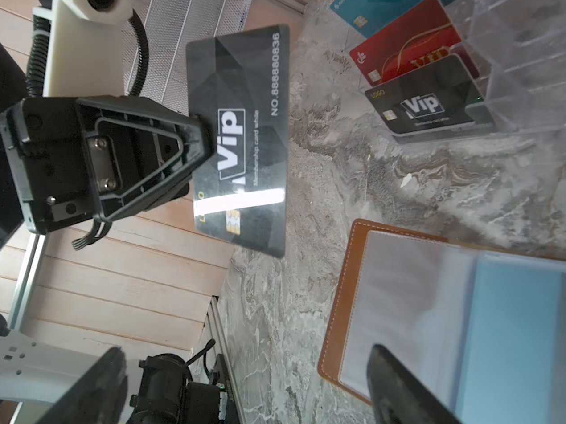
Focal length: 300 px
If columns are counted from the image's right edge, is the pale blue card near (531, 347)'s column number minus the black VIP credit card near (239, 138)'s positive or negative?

negative

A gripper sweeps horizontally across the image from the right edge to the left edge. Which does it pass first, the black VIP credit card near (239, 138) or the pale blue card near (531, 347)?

the pale blue card

